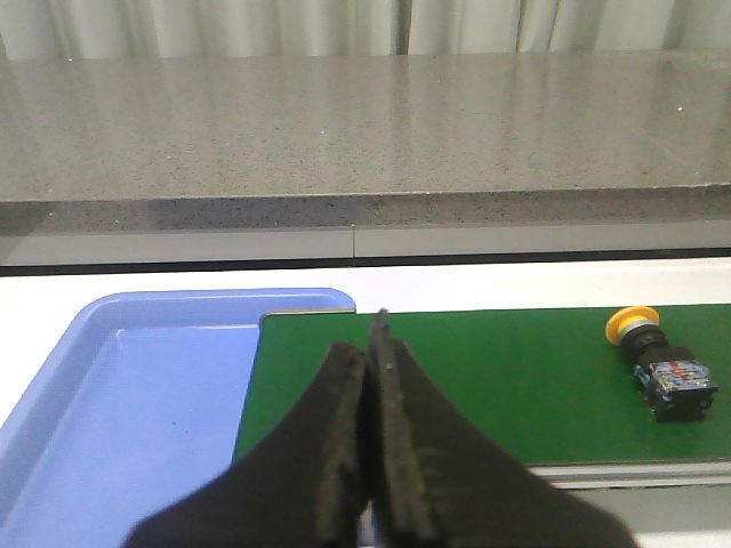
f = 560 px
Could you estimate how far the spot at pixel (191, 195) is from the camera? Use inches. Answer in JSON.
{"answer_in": 23.4}
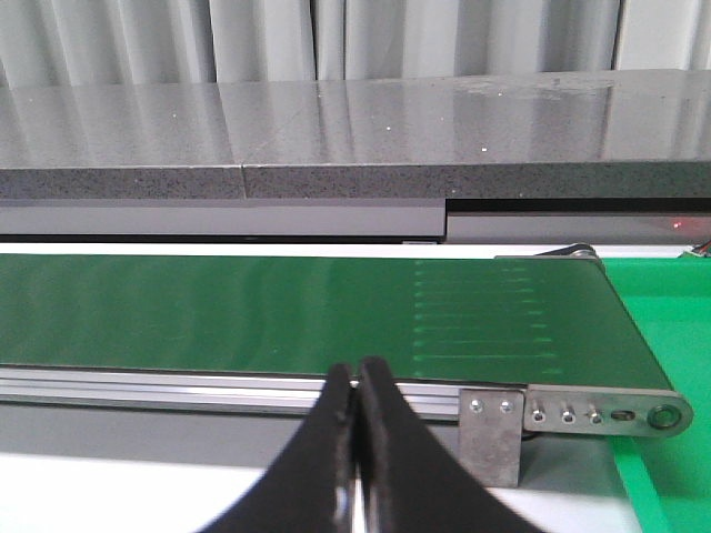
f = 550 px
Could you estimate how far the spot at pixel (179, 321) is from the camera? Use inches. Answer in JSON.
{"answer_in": 14.3}
